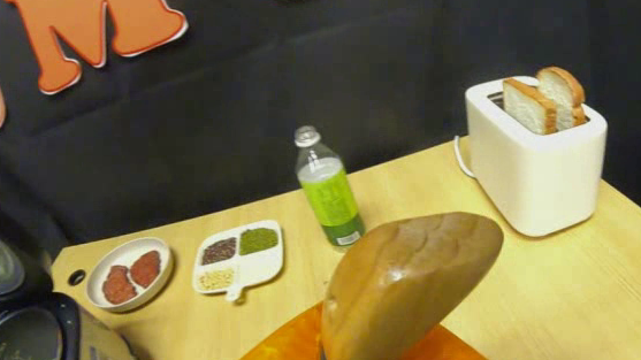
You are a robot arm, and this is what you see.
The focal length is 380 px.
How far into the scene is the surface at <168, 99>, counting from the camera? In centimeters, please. 60.1
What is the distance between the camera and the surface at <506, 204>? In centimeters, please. 41.8
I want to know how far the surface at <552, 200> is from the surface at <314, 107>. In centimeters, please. 42.9
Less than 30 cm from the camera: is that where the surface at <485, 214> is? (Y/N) N
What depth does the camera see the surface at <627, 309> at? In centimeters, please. 25.5
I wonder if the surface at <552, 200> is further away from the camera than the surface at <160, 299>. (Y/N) N
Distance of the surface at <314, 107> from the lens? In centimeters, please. 63.6
